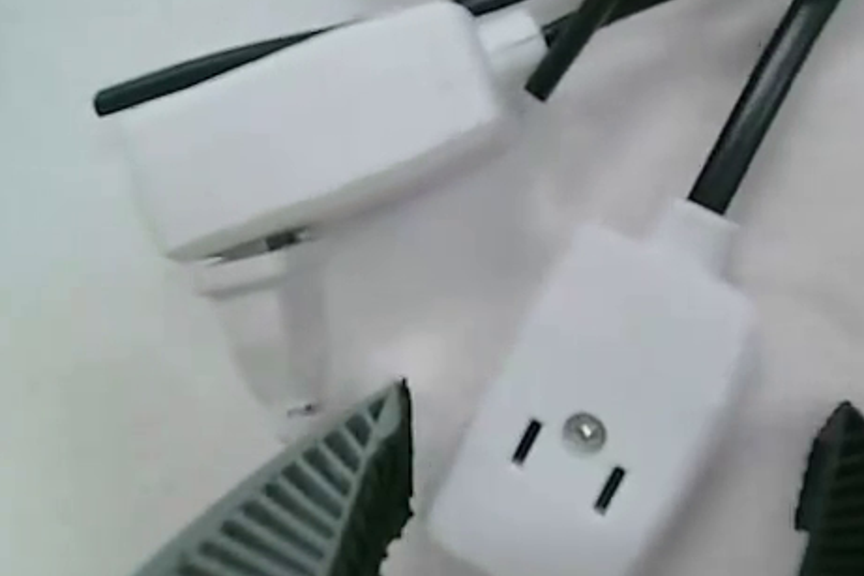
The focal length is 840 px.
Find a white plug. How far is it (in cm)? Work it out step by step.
Position in the image: (593, 436)
Edges: (512, 349), (707, 458)
Size in pixels = sqrt((707 - 512)^2 + (458 - 349)^2) = 223 px
True size: about 2.7 cm
Distance from the camera = focal length * true size / size in pixels = 840 * 2.7 / 223 = 10.2 cm
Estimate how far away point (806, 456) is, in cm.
11.7
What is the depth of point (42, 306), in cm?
15.6
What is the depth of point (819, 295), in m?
0.117
